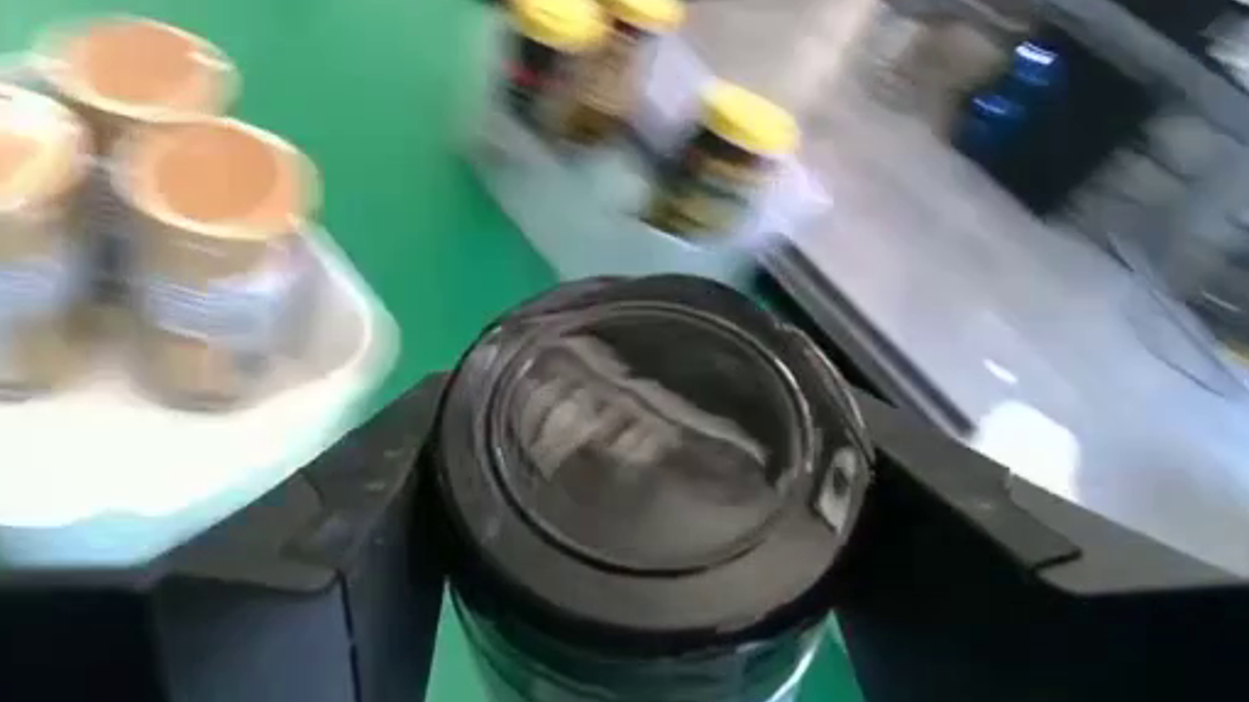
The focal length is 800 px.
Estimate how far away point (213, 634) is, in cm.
4.1
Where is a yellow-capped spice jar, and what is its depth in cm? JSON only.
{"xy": [741, 143], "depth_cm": 41.8}
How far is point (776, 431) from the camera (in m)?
0.08
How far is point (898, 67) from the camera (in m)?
2.94
